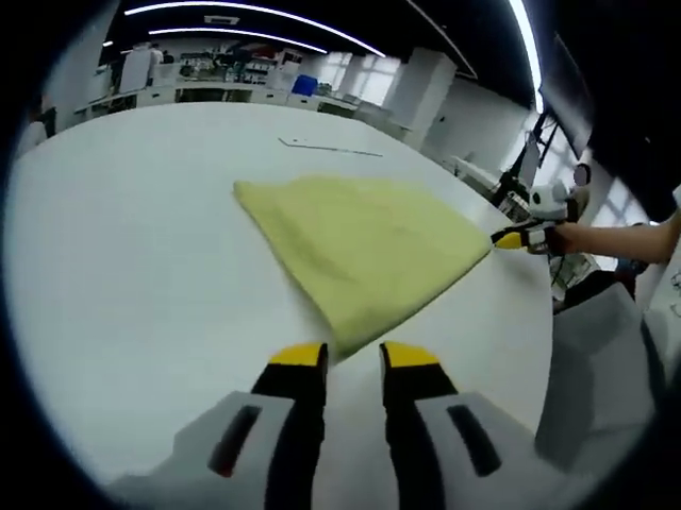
Looking through the camera, the yellow garment located at x=367, y=244 is about 9 inches away.
Looking through the camera, the spot at x=277, y=304 is about 6 inches away.
Looking through the camera, the spot at x=289, y=318 is about 5 inches away.
Looking through the camera, the spot at x=327, y=72 is about 198 inches away.
Looking through the camera, the spot at x=379, y=236 is about 10 inches away.
